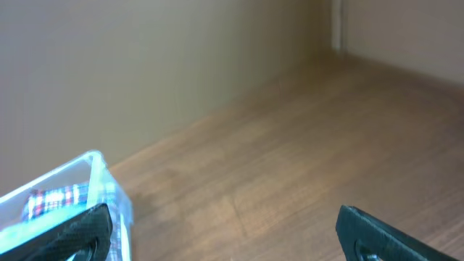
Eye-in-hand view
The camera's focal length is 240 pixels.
**Which way, and how far, should the hand shift sideways to be centered on the plaid cloth at (46,200), in cm? Use signs: + is left.**
+30.9

**remaining TCP advance to the plaid cloth at (46,200), in cm?**
23.1

